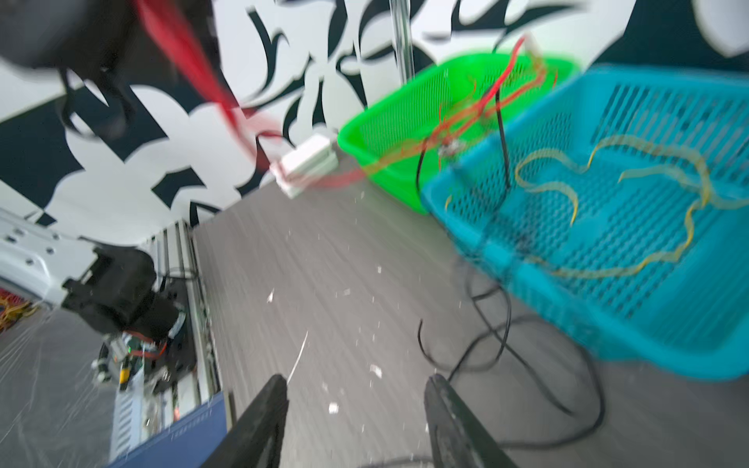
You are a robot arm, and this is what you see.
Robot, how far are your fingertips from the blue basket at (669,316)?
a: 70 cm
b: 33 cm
b: 33 cm
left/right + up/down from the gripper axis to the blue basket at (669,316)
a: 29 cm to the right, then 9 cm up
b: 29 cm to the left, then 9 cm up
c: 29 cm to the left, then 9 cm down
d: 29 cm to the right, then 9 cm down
d: 29 cm to the right, then 9 cm down
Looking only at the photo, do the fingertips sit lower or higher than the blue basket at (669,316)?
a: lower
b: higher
a: lower
